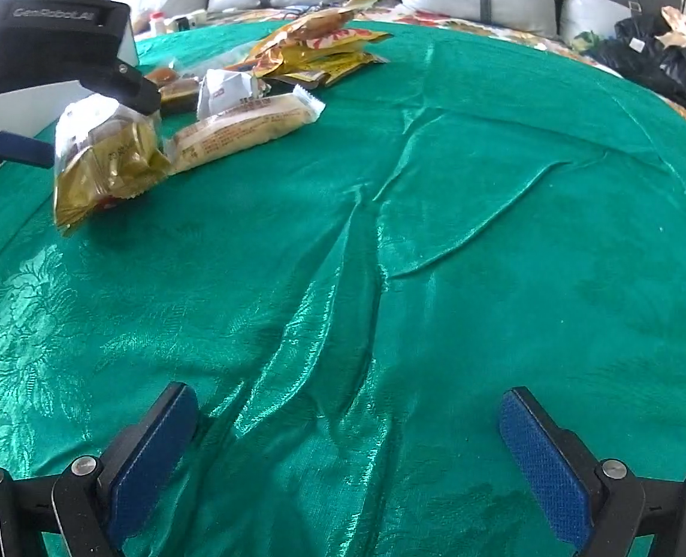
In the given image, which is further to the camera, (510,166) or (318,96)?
(318,96)

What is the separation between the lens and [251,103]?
8.33 inches

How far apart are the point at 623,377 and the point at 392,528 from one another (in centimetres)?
10.4

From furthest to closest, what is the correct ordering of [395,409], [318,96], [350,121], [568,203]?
[318,96] → [350,121] → [568,203] → [395,409]

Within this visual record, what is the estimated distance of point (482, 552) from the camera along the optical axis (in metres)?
0.078

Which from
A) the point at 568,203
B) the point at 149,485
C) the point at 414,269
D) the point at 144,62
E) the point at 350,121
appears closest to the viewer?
the point at 149,485

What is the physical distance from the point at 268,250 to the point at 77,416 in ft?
0.342

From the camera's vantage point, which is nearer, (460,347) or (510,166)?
(460,347)

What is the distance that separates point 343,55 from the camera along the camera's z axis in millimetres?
299

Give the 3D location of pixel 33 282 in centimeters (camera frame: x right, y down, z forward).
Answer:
(-16.4, 0.2, 14.5)

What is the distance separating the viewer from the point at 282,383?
0.116 m

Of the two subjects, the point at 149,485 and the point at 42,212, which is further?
the point at 42,212

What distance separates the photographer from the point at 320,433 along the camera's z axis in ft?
0.344

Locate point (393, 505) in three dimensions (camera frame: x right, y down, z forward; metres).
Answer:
(0.014, 0.064, 0.090)

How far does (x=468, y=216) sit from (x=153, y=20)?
4.152ft

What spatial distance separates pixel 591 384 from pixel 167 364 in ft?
0.507

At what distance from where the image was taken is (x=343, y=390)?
114 millimetres

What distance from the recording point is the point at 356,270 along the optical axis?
147 millimetres

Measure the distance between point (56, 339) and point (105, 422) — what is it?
0.052 metres

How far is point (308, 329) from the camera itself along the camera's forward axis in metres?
0.130

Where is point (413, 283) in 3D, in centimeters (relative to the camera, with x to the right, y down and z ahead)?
(2.7, 0.2, 14.2)

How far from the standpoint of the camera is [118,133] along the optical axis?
149 mm

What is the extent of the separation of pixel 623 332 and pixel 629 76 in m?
1.096
